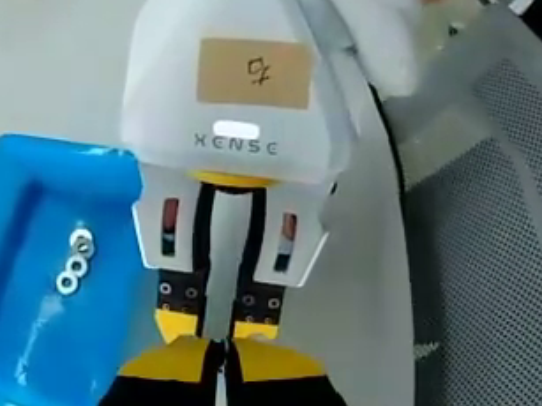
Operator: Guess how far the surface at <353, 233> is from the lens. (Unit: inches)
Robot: Estimated at 10.8 in.
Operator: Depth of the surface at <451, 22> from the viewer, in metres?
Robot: Depth: 2.108 m.
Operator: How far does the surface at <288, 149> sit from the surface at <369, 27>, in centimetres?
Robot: About 3.4 cm, straight-line.
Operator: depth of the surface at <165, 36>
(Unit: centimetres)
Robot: Maybe 8.0 cm.
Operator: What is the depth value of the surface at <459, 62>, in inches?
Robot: That's 11.7 in.
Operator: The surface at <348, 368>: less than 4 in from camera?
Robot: no
